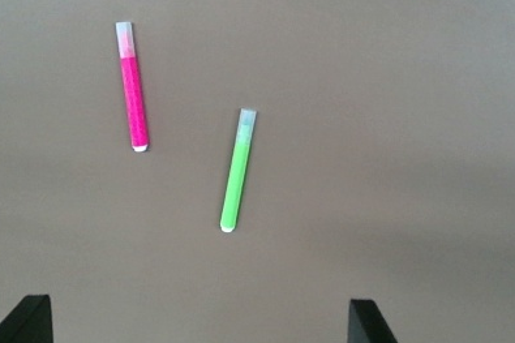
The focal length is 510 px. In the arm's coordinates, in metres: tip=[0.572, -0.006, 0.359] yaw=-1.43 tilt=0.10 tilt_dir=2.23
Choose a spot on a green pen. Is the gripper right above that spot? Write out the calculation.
Green pen: at (249, 115)
Spot straight below the gripper: (255, 128)
Error right in the image ≈ -0.005 m
Error up in the image ≈ 0.013 m
Image right, in the arm's axes = (cos(yaw), sin(yaw)) = (cos(-1.43), sin(-1.43)) = (0.140, -0.990)
Image up, in the arm's axes = (-sin(yaw), cos(yaw)) = (0.990, 0.140)
Move = error right × image right + error up × image up = -0.005 × (0.140, -0.990) + 0.013 × (0.990, 0.140) = (0.012, 0.007) m
Goal = tip + move = (0.572, -0.006) + (0.012, 0.007) = (0.584, 0.001) m
Length of the move = √(0.012² + 0.007²) = 0.014 m
Lined up (within 0.02 m)? 0.014 < 0.02, so yes
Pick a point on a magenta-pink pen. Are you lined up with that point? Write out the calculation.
Magenta-pink pen: at (136, 115)
Spot straight below the gripper: (255, 128)
Error right in the image ≈ -0.121 m
Error up in the image ≈ 0.014 m
Image right, in the arm's axes = (cos(yaw), sin(yaw)) = (cos(-1.43), sin(-1.43)) = (0.140, -0.990)
Image up, in the arm's axes = (-sin(yaw), cos(yaw)) = (0.990, 0.140)
Move = error right × image right + error up × image up = -0.121 × (0.140, -0.990) + 0.014 × (0.990, 0.140) = (-0.003, 0.122) m
Goal = tip + move = (0.572, -0.006) + (-0.003, 0.122) = (0.569, 0.116) m
Length of the move = √((-0.003)² + 0.122²) = 0.122 m
Lined up (within 0.02 m)? 0.122 ≥ 0.02, so no
